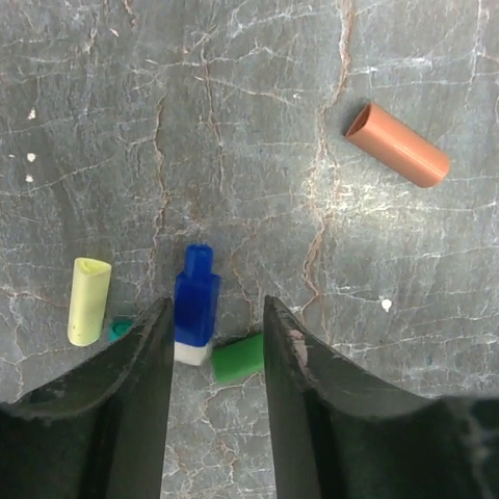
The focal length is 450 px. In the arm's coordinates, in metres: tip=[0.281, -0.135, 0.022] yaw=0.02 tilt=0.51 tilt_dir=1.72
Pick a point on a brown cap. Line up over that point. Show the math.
Brown cap: at (381, 135)
Going straight down, the gripper lands at: (218, 307)
Error right in the image ≈ 0.047 m
Error up in the image ≈ 0.055 m
Image right, in the arm's axes = (cos(yaw), sin(yaw)) = (cos(0.02), sin(0.02)) = (1.000, 0.020)
Image up, in the arm's axes = (-sin(yaw), cos(yaw)) = (-0.020, 1.000)
Move = error right × image right + error up × image up = 0.047 × (1.000, 0.020) + 0.055 × (-0.020, 1.000) = (0.046, 0.056) m
Target = tip + move = (0.281, -0.135) + (0.046, 0.056) = (0.327, -0.079) m
Length of the move = √(0.046² + 0.056²) = 0.072 m
Lined up before the move (within 0.02 m)? 0.072 ≥ 0.02, so no
